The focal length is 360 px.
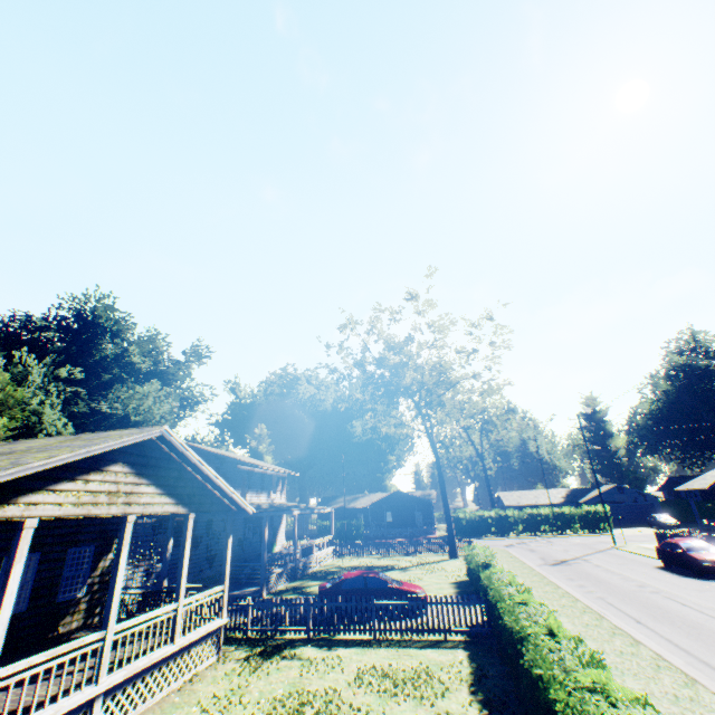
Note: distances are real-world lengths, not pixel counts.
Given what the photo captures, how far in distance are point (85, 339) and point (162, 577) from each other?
37.5 metres

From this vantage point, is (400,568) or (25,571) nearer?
(25,571)

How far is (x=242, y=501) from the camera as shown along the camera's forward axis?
44.1 ft

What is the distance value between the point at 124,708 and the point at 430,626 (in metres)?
10.0

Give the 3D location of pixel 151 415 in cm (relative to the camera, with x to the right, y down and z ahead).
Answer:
(-2095, 585, 3634)

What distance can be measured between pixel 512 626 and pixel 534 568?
61.9 feet

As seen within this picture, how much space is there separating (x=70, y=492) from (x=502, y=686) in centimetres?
1141

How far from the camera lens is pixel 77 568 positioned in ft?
46.2

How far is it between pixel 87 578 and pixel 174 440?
7579 mm

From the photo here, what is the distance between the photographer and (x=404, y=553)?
34188 mm

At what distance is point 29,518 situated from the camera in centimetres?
689

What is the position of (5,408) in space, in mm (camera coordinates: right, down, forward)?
(-26851, 3872, 27234)

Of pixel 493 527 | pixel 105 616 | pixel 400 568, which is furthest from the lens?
pixel 493 527

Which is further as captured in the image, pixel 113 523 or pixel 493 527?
pixel 493 527

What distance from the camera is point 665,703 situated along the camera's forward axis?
7848 mm

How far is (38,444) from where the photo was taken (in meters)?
9.26

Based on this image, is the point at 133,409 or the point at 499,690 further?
the point at 133,409

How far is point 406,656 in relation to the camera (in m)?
11.3

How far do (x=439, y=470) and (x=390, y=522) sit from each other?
32.9 m

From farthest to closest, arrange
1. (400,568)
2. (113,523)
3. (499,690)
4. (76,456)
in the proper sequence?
(400,568), (113,523), (499,690), (76,456)

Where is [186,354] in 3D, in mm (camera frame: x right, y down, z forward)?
(-22860, -372, 47656)

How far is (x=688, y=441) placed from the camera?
202 ft

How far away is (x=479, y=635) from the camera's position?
40.8 ft
